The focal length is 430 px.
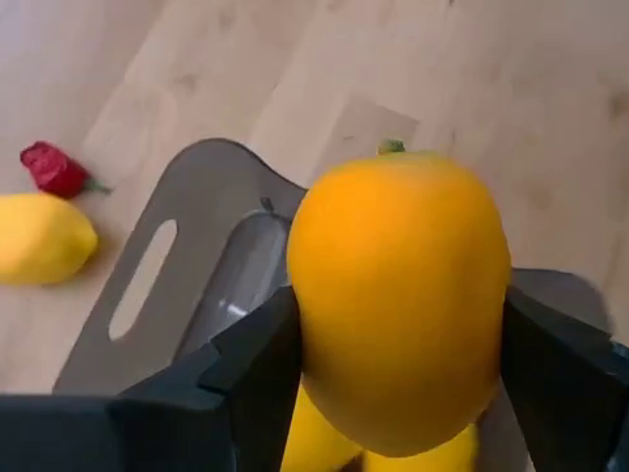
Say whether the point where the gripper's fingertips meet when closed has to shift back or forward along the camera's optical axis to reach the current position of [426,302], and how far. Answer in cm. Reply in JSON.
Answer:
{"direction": "back", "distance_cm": 2.5}

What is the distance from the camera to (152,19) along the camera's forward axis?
11.83 inches

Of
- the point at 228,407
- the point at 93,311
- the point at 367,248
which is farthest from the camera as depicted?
the point at 93,311

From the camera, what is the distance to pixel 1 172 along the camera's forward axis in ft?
0.93

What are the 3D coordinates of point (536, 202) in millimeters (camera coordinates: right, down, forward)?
(137, -21, 248)

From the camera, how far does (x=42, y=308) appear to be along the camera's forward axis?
0.26 m

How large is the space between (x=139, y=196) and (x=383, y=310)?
0.743 feet

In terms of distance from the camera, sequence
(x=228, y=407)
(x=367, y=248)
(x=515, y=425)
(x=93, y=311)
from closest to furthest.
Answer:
(x=228, y=407)
(x=367, y=248)
(x=515, y=425)
(x=93, y=311)

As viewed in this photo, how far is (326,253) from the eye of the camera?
3.52 inches

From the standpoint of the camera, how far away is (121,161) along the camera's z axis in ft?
0.91

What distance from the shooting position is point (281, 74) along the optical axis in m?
0.28

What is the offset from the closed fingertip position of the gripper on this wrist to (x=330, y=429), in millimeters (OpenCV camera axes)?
(-14, 65, 79)

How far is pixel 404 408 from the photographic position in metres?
0.09

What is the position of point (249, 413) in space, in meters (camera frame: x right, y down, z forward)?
(-0.010, 0.028, 0.068)

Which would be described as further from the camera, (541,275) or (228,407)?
(541,275)

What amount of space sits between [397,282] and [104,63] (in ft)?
0.95

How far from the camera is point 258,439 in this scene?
7.2 centimetres

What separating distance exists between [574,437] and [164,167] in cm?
26.1

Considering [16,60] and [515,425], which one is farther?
[16,60]

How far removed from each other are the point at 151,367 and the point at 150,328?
22 mm

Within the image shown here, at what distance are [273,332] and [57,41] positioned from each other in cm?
31.4

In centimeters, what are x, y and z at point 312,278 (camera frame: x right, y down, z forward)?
(0.0, 0.9, 9.2)

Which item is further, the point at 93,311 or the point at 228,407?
the point at 93,311

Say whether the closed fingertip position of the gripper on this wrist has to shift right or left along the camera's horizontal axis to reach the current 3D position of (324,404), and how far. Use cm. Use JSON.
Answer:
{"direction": "left", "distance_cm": 1.9}

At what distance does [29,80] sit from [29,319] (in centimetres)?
15.6

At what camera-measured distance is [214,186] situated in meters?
0.27

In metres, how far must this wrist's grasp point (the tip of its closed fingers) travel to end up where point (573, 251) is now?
0.19
